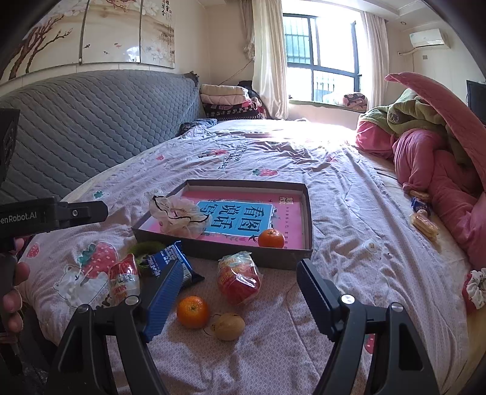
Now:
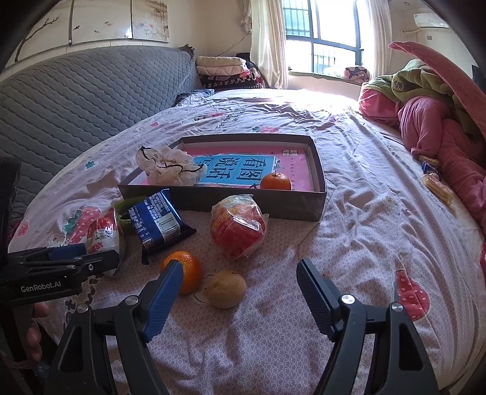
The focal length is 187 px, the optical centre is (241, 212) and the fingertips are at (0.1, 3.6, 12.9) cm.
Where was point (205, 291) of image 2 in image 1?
[212, 327]
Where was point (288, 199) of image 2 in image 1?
[280, 255]
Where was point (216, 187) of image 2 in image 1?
[221, 242]
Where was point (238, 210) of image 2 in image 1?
[240, 269]
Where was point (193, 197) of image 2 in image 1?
[201, 249]
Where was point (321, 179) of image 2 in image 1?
[310, 234]
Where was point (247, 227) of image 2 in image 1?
[246, 285]
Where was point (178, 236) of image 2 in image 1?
[190, 283]
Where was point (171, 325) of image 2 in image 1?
[187, 353]
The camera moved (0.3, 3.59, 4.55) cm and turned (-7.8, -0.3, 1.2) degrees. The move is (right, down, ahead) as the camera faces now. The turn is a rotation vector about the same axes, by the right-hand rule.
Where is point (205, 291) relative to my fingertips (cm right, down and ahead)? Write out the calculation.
In image 1: (212, 327)
Lens distortion: too large to triangulate
Depth by eye ≈ 15.6 cm
Right of the camera ≈ -3.2 cm
Down from the camera ≈ 7.1 cm
From the fingertips = (right, down, depth) - fingertips = (-3.2, 7.1, 15.6) - (0.1, 3.6, 12.9) = (-3.3, 3.5, 2.7) cm
Would the fingertips close on that exact spot? no
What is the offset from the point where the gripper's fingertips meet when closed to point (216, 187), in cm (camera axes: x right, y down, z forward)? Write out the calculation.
In image 1: (221, 242)
Lens distortion: small
With the camera's turn undone = (221, 242) rotated by (7.8, 0.3, -1.2) degrees = (223, 217)
Parallax in y = 217 - 187 = 30 px
Pixels from centre = 217 - 212 = 5 px
Depth = (focal length * move down - pixels from centre * move ahead) / parallax = (187 * 3.59 - 5 * 4.55) / 30 = (671.33 - 22.75) / 30 = 648.58 / 30 = 21.6 cm
Right of the camera = (x - centre x) * depth / focal length = (216 - 241) * 21.6 / 187 = -2.9 cm
Down from the camera = (y - centre y) * depth / focal length = (187 - 212) * 21.6 / 187 = -2.9 cm
From the fingertips = (right, down, depth) - fingertips = (-2.9, -2.9, 21.6) - (0.1, 3.6, 12.9) = (-3.0, -6.5, 8.7) cm
Would the fingertips close on that exact spot? no
